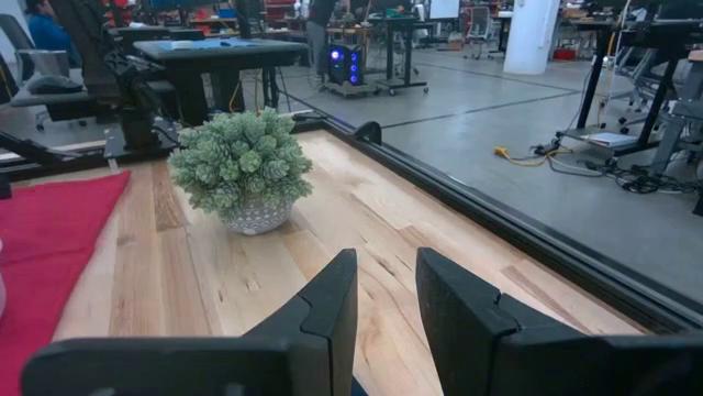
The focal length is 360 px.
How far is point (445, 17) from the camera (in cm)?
477.0
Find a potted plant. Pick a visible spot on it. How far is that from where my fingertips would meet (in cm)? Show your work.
Where the fingertips would meet: at (386, 260), depth ≈ 10.9 cm
Potted plant: at (240, 164), depth ≈ 35.4 cm
Ahead = object depth − fingertip depth = 35.4 − 10.9 = 24.5 cm
Right of the fingertips ≈ -12.2 cm
Down from the fingertips ≈ -5.3 cm
Total distance = √(ahead² + right² + down²) = √(24.5² + (-12.2)² + (-5.3)²) = 27.9 cm
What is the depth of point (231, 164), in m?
0.350
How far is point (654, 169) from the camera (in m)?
2.213
